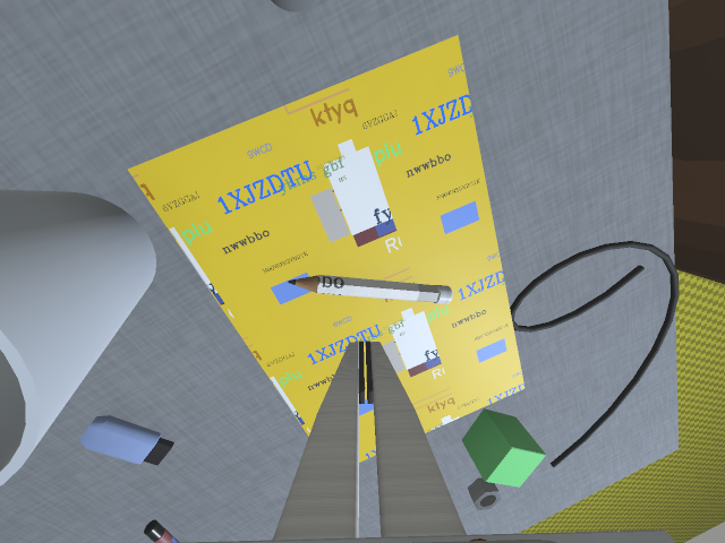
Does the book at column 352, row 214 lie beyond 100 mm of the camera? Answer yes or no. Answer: Yes.
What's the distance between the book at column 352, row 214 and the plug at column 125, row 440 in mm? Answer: 207
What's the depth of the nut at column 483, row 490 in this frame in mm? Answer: 283
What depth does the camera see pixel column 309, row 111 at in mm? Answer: 134
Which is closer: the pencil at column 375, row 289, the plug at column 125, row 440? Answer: pencil
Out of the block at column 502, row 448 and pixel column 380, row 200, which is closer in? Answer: pixel column 380, row 200
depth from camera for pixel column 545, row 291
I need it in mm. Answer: 223
